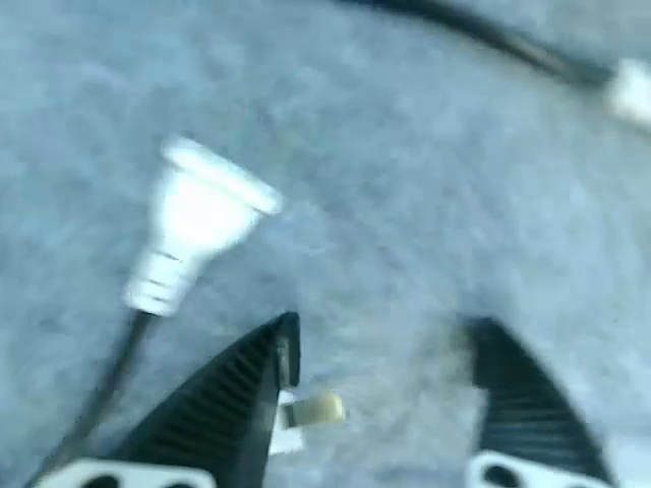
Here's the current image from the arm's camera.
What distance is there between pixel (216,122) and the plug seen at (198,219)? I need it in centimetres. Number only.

2.3

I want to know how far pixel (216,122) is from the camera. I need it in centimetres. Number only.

10.3

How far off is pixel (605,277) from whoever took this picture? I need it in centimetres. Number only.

12.5

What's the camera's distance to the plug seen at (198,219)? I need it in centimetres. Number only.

10.9

